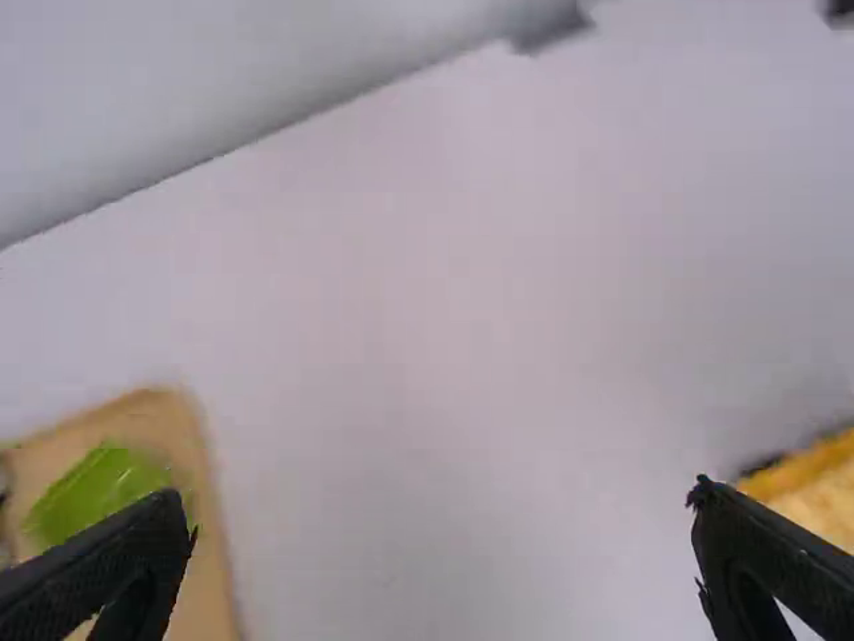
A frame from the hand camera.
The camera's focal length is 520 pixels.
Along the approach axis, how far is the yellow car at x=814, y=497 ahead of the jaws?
116 mm
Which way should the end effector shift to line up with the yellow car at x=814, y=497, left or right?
right
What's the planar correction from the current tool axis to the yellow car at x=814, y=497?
right by 180 mm and down by 110 mm
